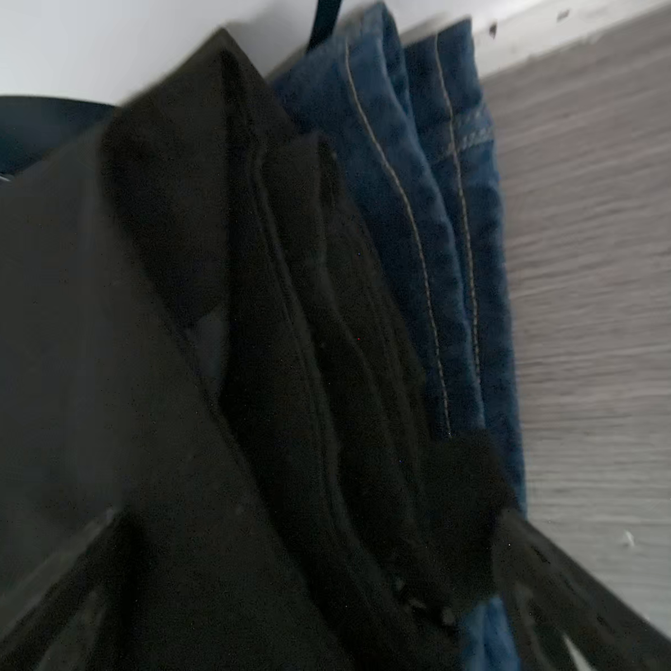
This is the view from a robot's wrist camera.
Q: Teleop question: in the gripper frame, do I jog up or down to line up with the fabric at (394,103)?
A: up
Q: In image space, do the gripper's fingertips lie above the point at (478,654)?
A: yes
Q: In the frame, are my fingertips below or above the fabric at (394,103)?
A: below
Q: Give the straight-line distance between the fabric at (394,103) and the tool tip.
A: 12.7 centimeters
